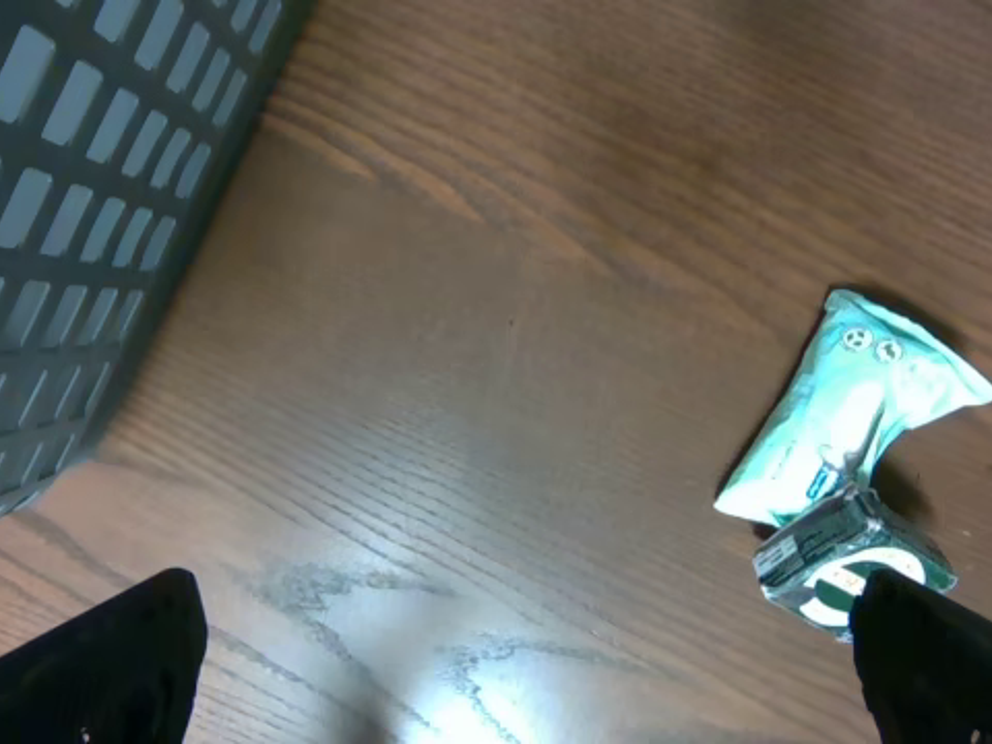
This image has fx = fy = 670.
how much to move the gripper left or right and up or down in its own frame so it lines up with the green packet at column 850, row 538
Move the gripper 14.3 cm right and 11.9 cm down.

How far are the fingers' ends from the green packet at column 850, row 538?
24.4 cm, roughly.

